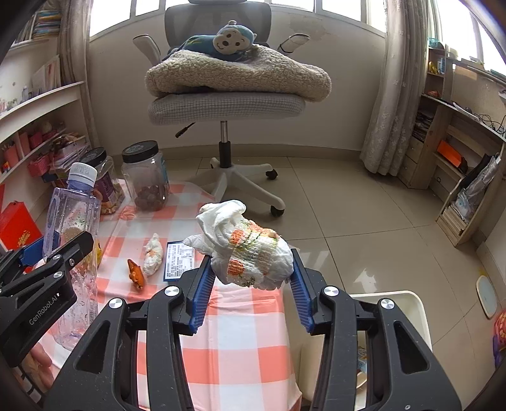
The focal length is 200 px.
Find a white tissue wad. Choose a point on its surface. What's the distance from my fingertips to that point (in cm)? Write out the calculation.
Where the fingertips would meet: at (254, 260), depth ≈ 12.9 cm
White tissue wad: at (248, 254), depth ≈ 9.5 cm
Ahead = object depth - fingertip depth = 9.5 - 12.9 = -3.4 cm
Right of the fingertips ≈ -0.3 cm
Down from the fingertips ≈ -1.3 cm
Distance = √(ahead² + right² + down²) = √((-3.4)² + (-0.3)² + (-1.3)²) = 3.7 cm
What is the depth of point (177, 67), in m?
0.38
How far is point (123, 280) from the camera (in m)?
0.29
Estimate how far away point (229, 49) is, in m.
0.42
